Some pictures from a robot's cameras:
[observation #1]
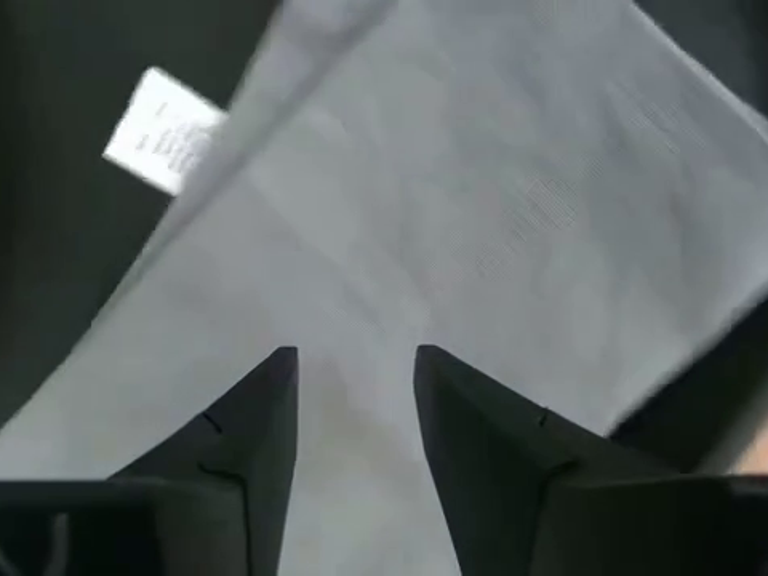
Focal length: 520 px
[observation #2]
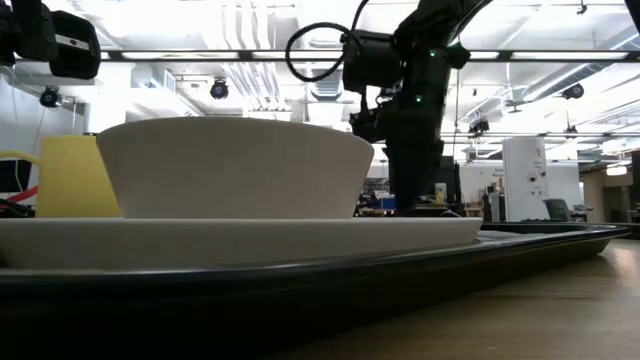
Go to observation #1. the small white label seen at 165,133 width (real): 1.0 inches.
